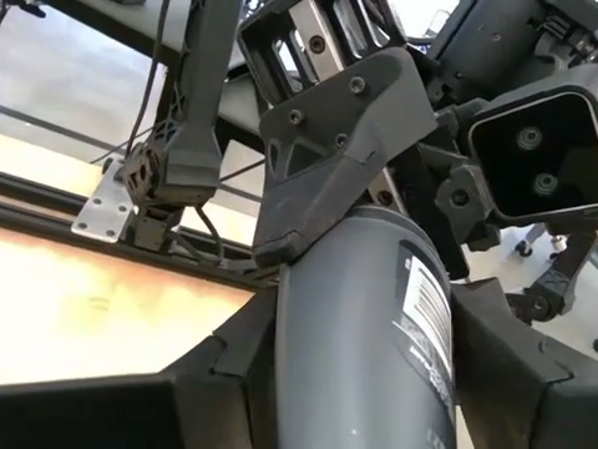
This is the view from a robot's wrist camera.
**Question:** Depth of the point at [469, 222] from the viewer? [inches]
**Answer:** That's 5.7 in.

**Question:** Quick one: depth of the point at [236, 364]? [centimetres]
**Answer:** 6.5 cm.

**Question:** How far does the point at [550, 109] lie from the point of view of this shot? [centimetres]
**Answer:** Roughly 12.4 cm from the viewpoint.

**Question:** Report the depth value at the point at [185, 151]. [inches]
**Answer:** The point at [185, 151] sits about 15.7 in away.

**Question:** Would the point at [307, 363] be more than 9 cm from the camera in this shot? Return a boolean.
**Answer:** False

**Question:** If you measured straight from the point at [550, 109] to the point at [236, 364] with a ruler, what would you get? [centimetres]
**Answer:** About 12.4 cm.

